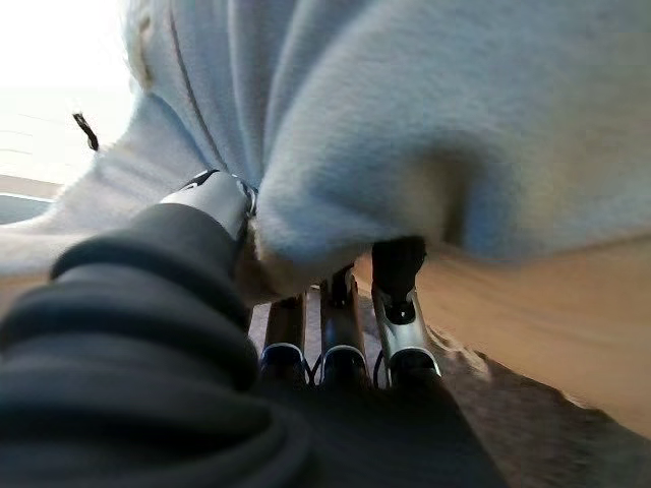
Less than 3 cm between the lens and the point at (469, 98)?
No.
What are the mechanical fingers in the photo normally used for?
Gripping and holding things
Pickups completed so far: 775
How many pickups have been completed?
775 pickups
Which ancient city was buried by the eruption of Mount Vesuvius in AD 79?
Pompeii was buried by the eruption of Mount Vesuvius in AD 79.
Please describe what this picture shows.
A black and silver robotic hand reaches its fingers up against a large piece of soft, pale fabric, with a tan surface behind it.
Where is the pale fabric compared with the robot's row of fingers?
The pale fabric is above the row of fingers, against their tips.
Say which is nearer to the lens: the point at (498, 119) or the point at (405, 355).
point at (498, 119)
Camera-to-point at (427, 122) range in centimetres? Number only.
6.7
